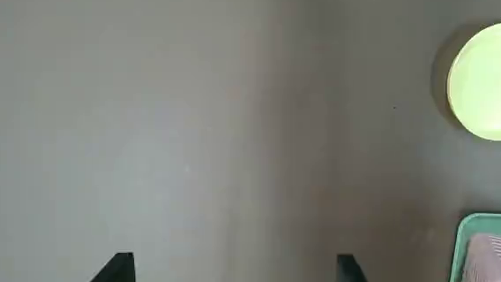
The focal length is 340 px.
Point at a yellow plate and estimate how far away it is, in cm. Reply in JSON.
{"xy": [492, 76], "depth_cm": 55.6}
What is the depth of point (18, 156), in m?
0.533
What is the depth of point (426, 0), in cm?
53.7
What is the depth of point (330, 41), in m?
0.538
